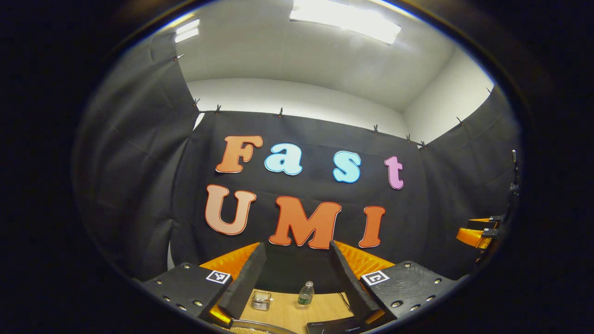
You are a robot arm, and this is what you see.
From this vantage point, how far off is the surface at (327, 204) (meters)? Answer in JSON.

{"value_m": 0.728}

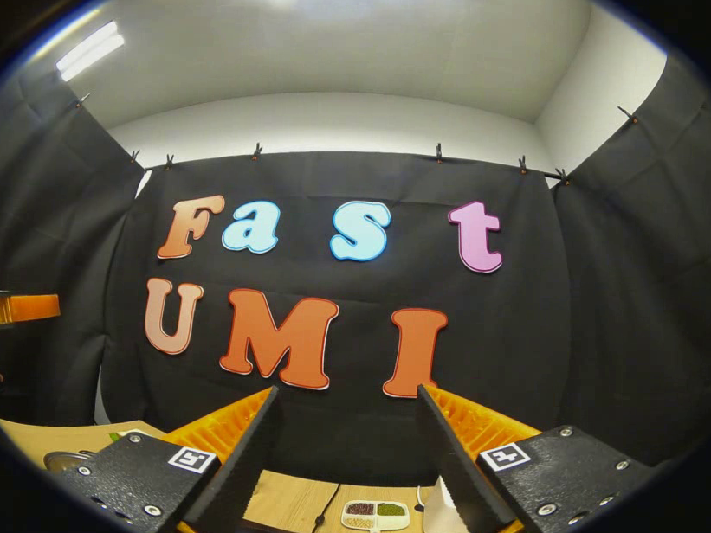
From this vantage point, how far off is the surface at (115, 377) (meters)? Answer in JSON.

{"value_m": 0.676}

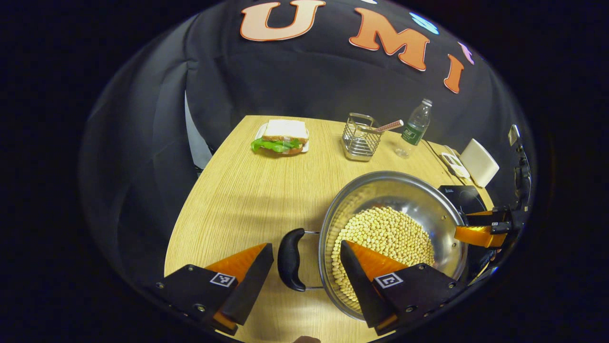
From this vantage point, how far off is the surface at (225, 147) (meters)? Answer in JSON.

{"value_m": 0.339}

